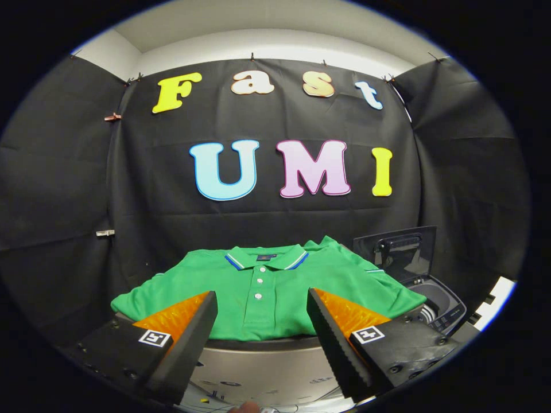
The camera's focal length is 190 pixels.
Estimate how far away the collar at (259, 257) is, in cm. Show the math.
Actual span ≈ 15.3 cm
Edge pixels: (227, 259), (306, 256)
Span in the image = √((306 − 227)² + (259 − 256)²) = 79 px
Depth = focal length × actual span ÷ span in the image = 190 × 15.3 ÷ 79 = 36.8 cm
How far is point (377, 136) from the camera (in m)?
0.826
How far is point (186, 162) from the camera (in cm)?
82.4
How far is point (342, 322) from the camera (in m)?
0.085
